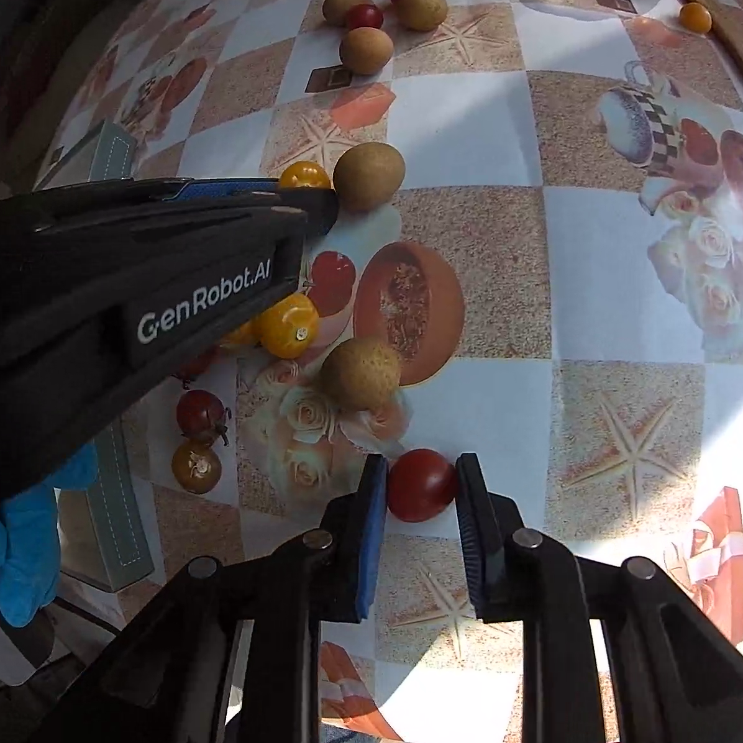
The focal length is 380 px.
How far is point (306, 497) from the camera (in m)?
0.142
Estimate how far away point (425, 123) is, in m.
0.137
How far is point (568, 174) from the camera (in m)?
0.126
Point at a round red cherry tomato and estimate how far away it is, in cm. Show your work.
Location: (420, 483)
Edges: (422, 448), (422, 522)
Span in the image = 522 - 448 = 74 px
Actual span ≈ 2.3 cm
Distance from the camera = focal length · actual span / span in the image = 380 · 2.3 / 74 = 11.8 cm
